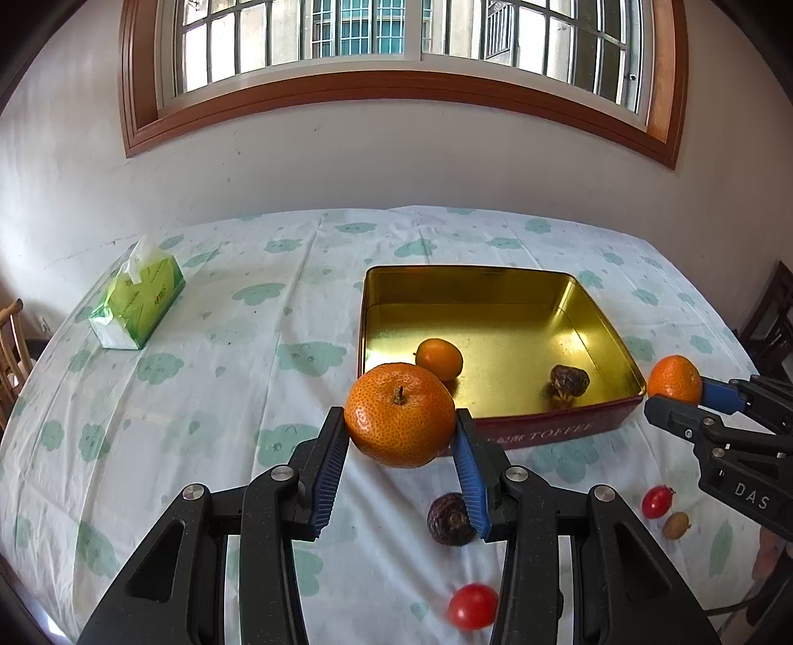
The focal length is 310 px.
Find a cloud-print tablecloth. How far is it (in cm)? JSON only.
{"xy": [238, 357], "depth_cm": 27.2}
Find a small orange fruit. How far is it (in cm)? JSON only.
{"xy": [439, 358], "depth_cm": 24.1}
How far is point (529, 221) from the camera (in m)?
0.53
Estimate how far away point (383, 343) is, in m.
0.29
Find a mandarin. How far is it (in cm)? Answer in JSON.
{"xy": [399, 415], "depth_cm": 10.0}
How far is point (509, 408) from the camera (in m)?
0.24
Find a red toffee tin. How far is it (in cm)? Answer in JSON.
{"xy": [545, 434], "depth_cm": 20.1}
